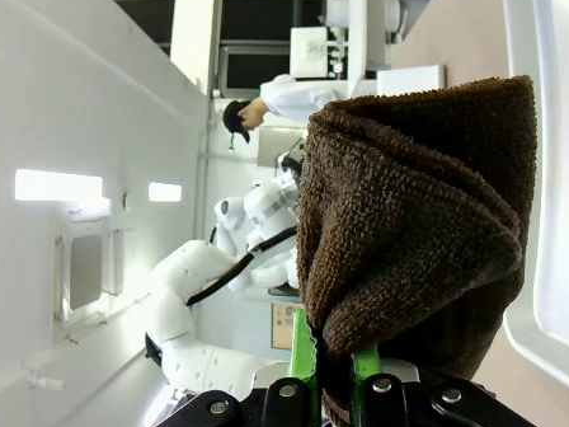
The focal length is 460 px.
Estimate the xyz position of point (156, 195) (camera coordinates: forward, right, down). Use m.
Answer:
(4.403, -1.243, -0.178)

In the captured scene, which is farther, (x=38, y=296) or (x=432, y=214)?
(x=38, y=296)

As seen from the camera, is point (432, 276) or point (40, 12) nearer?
point (432, 276)

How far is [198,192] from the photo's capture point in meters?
5.895

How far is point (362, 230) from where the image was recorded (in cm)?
11.5

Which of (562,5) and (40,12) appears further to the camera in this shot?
(40,12)

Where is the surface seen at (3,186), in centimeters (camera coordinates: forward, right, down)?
(206.0, -142.9, -13.4)

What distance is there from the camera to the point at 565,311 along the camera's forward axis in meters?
0.304

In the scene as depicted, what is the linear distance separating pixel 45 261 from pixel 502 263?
9.242 feet

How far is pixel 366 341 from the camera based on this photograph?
0.116 metres

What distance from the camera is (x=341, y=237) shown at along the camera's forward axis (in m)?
0.118

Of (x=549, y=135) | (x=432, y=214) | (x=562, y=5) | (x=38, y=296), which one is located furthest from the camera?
(x=38, y=296)

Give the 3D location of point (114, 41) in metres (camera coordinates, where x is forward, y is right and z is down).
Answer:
(3.220, -1.283, -1.324)

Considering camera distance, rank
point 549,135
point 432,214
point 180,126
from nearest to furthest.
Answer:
point 432,214 → point 549,135 → point 180,126

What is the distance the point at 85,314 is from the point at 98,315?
26.6 cm

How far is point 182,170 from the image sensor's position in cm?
518.1

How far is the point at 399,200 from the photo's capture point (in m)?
0.110

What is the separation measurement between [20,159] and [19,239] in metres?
0.437

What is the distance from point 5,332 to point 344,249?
8.320 ft

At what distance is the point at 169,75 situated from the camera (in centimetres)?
450.9

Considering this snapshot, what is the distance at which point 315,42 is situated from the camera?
5.121m

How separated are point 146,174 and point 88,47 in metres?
1.495

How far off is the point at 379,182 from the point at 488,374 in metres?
0.418
